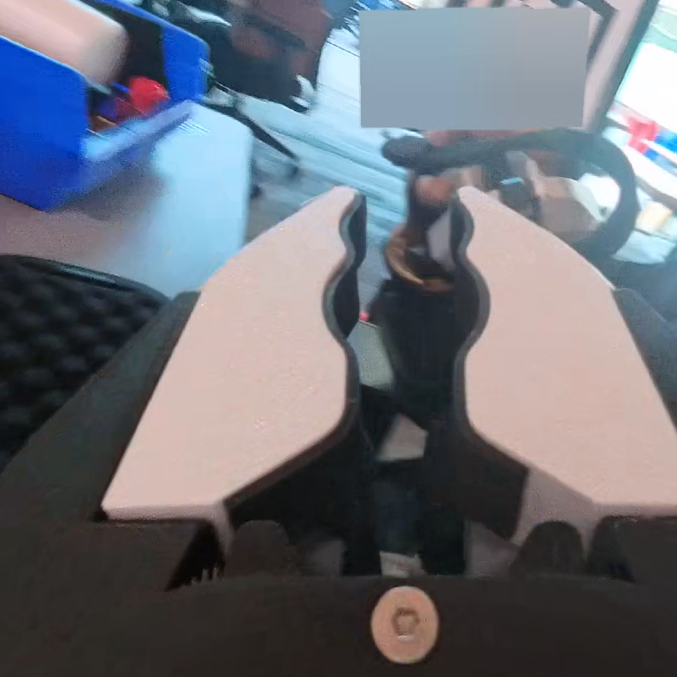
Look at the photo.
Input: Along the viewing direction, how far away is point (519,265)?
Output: Maybe 9.6 centimeters.
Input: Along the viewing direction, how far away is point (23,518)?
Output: Maybe 7.1 centimeters.
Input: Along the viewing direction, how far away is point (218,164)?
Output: Maybe 54.9 centimeters.
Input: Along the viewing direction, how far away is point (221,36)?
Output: Maybe 202.5 centimeters.
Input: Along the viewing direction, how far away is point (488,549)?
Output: Maybe 28.4 centimeters.
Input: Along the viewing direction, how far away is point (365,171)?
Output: Maybe 294.1 centimeters.
